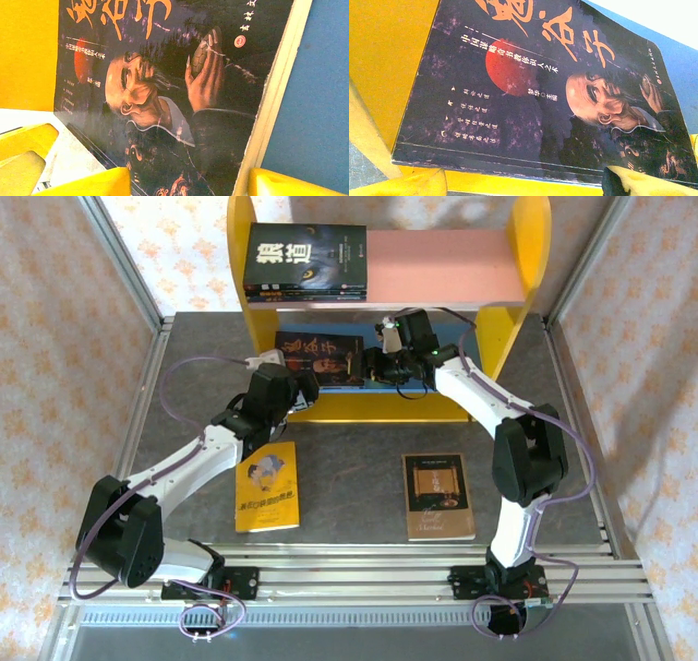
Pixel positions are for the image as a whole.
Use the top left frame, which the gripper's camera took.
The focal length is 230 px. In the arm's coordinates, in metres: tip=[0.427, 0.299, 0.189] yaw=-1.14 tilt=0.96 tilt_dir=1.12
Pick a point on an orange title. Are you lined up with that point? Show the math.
Orange title: pixel (120, 6)
Spot straight below the gripper: (198, 177)
Error right in the picture ≈ -0.059 m
Error up in the picture ≈ 0.105 m
Picture right, in the arm's axes = (cos(yaw), sin(yaw)) = (cos(-1.14), sin(-1.14)) = (0.418, -0.909)
Picture up, in the arm's axes = (-sin(yaw), cos(yaw)) = (0.909, 0.418)
Move = error right · picture right + error up · picture up = -0.059 · (0.418, -0.909) + 0.105 · (0.909, 0.418) = (0.071, 0.098) m
Goal = tip + move = (0.427, 0.299) + (0.071, 0.098) = (0.498, 0.397) m
Length of the move = √(0.071² + 0.098²) = 0.121 m
Lined up (within 0.02 m)? 0.121 ≥ 0.02, so no
